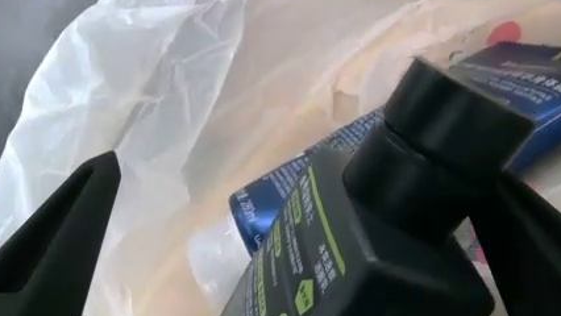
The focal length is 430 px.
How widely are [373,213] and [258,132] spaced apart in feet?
0.678

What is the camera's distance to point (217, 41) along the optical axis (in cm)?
24.3

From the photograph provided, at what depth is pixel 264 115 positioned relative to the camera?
0.295 meters

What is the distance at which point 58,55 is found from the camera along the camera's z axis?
0.605ft

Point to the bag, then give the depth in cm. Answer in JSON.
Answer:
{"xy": [141, 142], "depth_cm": 22.2}

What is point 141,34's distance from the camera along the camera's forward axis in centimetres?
21.2

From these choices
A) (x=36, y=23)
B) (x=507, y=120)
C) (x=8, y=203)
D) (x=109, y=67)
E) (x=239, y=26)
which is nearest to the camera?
(x=507, y=120)

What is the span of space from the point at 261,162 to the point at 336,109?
0.217 ft

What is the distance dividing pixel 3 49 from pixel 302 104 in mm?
499

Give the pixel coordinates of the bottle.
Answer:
[350,300]

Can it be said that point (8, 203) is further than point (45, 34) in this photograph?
No

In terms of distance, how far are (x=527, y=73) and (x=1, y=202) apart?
0.223 m

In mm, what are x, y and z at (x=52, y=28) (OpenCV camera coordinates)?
(-295, -167, 545)

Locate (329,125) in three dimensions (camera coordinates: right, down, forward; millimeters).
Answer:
(33, -22, 302)

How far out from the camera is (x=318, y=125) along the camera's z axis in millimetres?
304

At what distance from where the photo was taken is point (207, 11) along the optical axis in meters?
0.231

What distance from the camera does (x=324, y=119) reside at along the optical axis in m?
0.307

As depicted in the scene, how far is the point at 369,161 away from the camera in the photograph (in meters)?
0.096

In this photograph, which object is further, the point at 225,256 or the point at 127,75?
the point at 127,75
